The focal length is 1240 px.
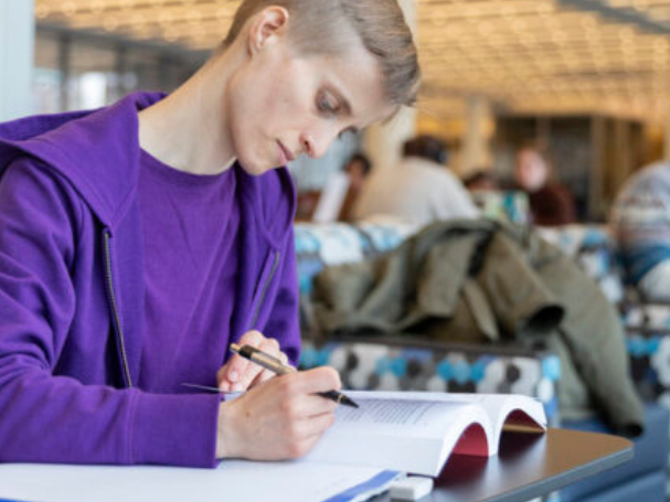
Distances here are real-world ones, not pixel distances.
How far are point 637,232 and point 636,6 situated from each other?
11131mm

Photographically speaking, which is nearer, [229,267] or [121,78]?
[229,267]

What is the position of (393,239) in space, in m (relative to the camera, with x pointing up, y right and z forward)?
(0.03, 0.18, 3.74)

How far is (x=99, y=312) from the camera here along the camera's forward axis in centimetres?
144

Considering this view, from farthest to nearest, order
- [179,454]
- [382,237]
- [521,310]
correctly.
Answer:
1. [382,237]
2. [521,310]
3. [179,454]

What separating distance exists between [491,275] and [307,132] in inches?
67.8

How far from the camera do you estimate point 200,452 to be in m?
1.17

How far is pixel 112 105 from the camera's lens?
1.57 metres

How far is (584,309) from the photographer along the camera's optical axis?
124 inches

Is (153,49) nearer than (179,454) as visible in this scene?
No

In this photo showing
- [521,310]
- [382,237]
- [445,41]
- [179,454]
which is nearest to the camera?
[179,454]

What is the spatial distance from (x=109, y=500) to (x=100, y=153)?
0.52 m

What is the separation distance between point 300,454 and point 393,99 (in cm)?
48

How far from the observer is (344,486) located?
3.60 ft

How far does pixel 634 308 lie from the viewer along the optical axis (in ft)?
13.9

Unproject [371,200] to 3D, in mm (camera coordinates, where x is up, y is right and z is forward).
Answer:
(247, 177, 6008)

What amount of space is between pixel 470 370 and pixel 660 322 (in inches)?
64.6

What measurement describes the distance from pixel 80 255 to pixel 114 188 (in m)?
0.10

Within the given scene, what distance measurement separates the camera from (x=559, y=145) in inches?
1083

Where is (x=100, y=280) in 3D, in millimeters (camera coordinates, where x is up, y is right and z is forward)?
(-35, -272, 1436)

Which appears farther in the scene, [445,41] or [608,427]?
[445,41]

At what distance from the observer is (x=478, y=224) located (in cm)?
329

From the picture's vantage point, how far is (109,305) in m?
1.45
